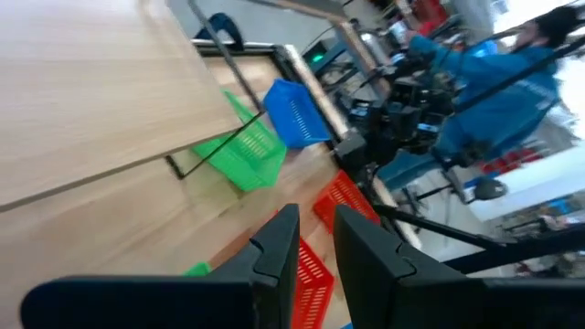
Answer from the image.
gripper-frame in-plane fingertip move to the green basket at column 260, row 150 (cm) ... left: 7; down: 10
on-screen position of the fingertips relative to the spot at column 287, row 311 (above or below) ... above
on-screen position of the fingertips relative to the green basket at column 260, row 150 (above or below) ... below
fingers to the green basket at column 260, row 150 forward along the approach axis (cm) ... 43
